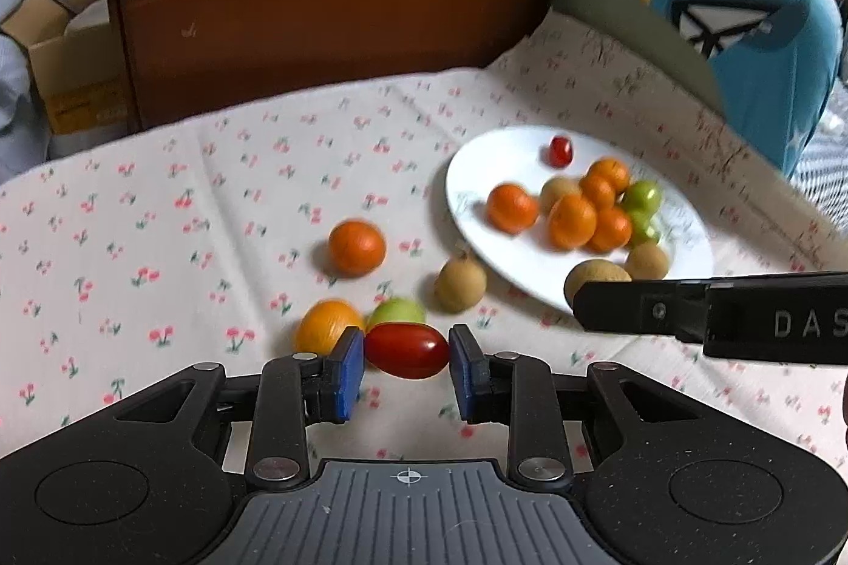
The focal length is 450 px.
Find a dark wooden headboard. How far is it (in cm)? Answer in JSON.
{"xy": [238, 9], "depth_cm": 35.1}
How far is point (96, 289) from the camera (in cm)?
21.8
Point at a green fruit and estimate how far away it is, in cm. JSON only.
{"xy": [394, 311], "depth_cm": 21.3}
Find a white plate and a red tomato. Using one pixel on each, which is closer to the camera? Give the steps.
White plate: at (505, 155), depth ≈ 34.9 cm
Red tomato: at (400, 349), depth ≈ 14.0 cm
Comparison: 14.0 < 34.9
Answer: red tomato
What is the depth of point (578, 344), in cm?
23.2
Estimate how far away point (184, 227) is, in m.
0.261
